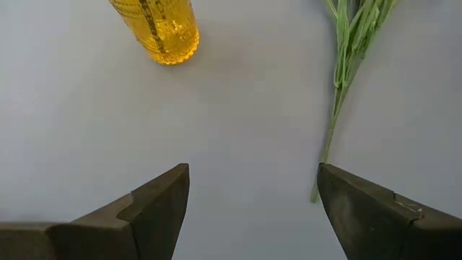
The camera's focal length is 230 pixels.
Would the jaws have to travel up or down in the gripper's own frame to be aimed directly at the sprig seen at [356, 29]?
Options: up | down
up
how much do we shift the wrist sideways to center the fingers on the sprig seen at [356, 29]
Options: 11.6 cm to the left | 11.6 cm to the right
11.6 cm to the right
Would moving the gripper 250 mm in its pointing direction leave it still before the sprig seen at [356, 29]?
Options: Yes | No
No
